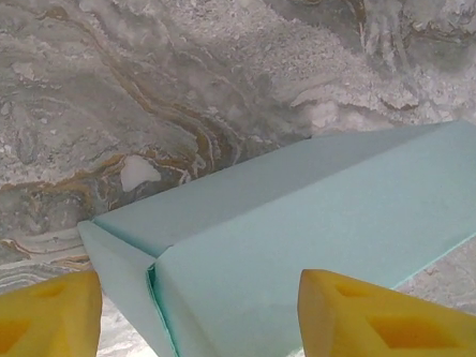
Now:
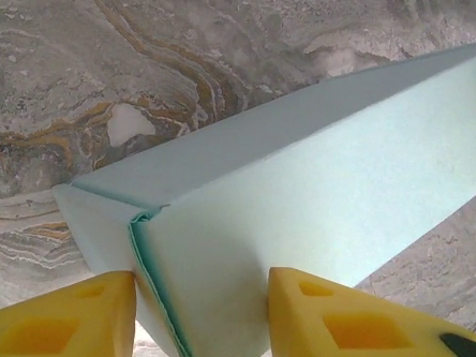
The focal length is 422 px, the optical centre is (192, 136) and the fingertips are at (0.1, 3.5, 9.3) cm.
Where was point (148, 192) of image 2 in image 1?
[155, 234]
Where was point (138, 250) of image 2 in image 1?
[150, 284]
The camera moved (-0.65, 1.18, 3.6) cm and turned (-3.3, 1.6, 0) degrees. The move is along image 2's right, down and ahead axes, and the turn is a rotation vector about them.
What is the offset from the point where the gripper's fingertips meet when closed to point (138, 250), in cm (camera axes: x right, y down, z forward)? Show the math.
Same point in image 1: (150, 284)
Lens distortion: small
With the camera's turn undone = (150, 284) rotated by (3.3, -1.6, 0) degrees = (139, 258)
Parallax in y = 258 - 250 = 8 px, too small to triangulate
Depth: about 8.4 cm
Right of the camera = (x - centre x) * depth / focal length = (138 - 192) * 8.4 / 422 = -1.1 cm
Down from the camera = (y - centre y) * depth / focal length = (250 - 136) * 8.4 / 422 = 2.3 cm
Offset = (right, down, depth) - fingertips = (-1.1, 2.3, 8.4) - (0.1, 3.5, 9.3) = (-1.2, -1.2, -0.9) cm
Between the fingers? maybe
